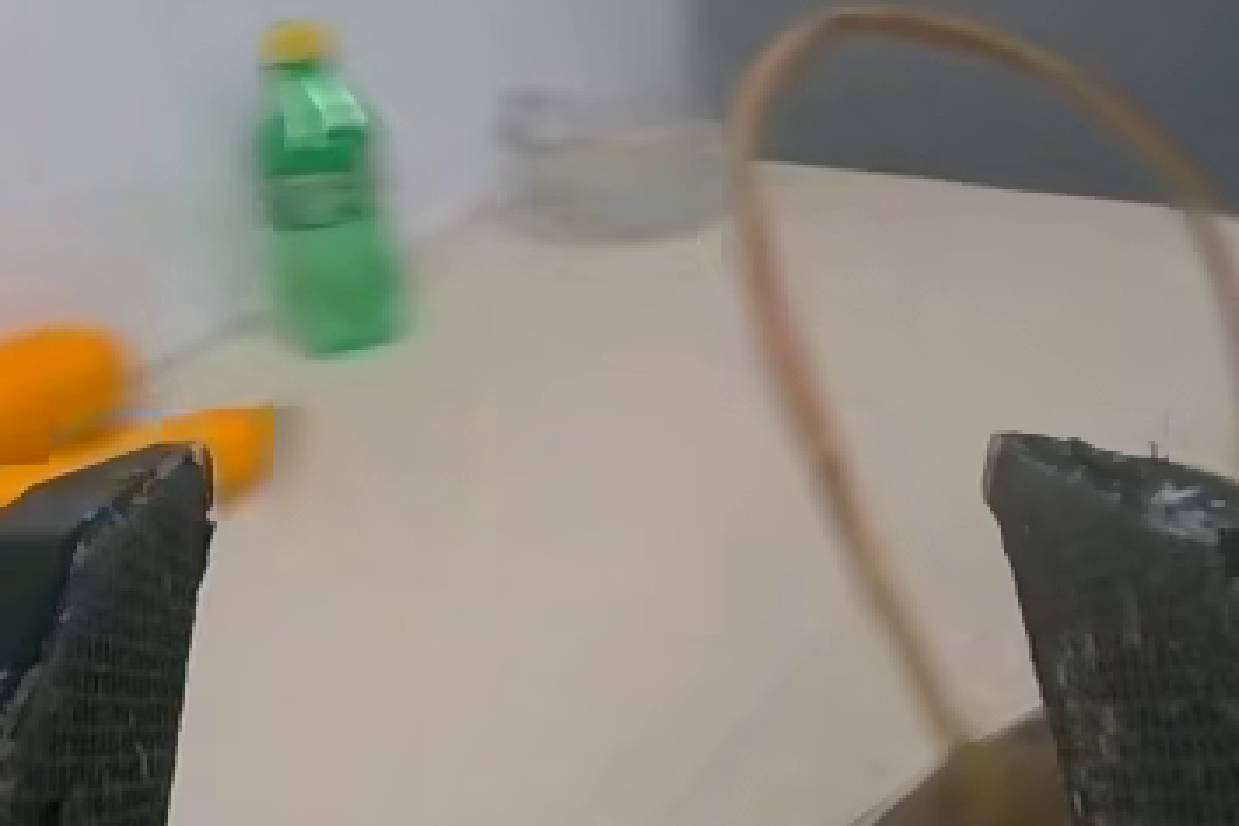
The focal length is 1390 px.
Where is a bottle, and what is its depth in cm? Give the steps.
Position in the image: (337, 281)
Edges: (303, 23), (345, 353)
Size in pixels = sqrt((345 - 303)^2 + (353 - 23)^2) = 333 px
Real size: about 16.3 cm
Distance = focal length * real size / size in pixels = 1390 * 16.3 / 333 = 68.0 cm
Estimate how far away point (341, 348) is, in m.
0.699
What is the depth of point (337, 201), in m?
0.661
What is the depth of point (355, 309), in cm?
69.3
